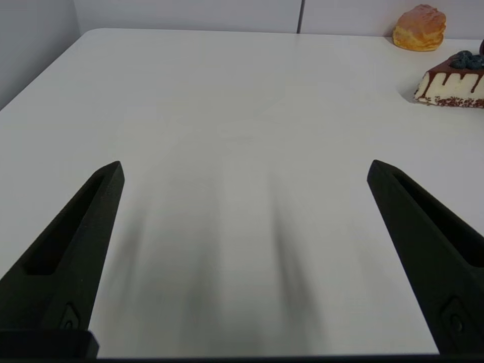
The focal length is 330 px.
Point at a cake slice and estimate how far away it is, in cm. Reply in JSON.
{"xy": [466, 82], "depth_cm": 36.5}
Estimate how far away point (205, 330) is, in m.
0.18
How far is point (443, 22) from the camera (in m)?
0.51
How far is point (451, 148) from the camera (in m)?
0.32
